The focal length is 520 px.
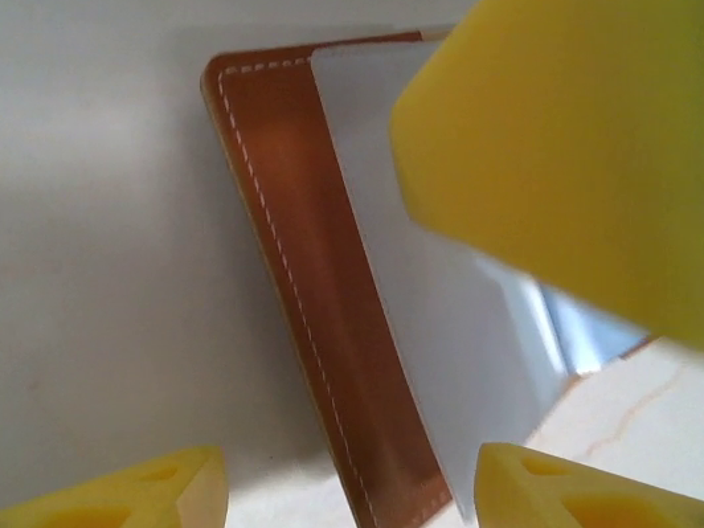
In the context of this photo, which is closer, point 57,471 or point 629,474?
point 57,471

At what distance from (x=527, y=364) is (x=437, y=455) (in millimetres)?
35

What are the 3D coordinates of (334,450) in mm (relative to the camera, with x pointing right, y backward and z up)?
(-4, -103, -37)

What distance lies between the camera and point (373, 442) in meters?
0.106

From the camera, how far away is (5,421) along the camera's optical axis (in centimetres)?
10.1

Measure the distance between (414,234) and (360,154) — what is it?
2.1 cm

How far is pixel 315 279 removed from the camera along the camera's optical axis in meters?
0.101

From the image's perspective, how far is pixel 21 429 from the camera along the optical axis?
0.102m

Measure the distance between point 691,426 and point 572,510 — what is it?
0.472 ft

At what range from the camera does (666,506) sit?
6.6cm

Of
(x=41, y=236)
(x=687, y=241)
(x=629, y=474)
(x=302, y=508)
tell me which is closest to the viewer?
(x=687, y=241)

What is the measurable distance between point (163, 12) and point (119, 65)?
0.049 feet

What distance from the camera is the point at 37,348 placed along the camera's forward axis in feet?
0.338

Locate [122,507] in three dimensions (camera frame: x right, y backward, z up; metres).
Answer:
(-0.031, -0.069, -0.033)

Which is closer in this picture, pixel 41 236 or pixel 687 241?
pixel 687 241

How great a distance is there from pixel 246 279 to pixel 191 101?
0.135 ft

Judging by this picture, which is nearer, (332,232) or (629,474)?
(332,232)

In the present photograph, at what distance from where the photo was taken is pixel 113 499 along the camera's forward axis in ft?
0.228

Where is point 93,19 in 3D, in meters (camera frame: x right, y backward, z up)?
(-0.053, -0.105, 0.050)

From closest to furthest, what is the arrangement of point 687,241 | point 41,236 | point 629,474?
point 687,241 < point 41,236 < point 629,474

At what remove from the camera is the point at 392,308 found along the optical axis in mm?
109

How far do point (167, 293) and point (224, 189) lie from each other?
2.6 cm

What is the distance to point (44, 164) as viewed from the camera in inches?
4.03
